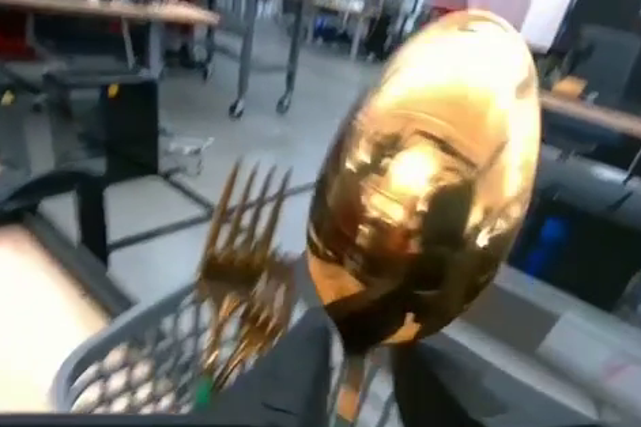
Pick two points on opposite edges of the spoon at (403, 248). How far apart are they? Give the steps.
Real size ≈ 3.4 cm
Opposite edges: (312, 203), (483, 288)
Size in pixels = √((483 - 312)² + (288 - 203)²) = 191 px
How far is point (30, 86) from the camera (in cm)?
267.3
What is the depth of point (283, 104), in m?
3.690
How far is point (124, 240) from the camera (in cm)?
177.0
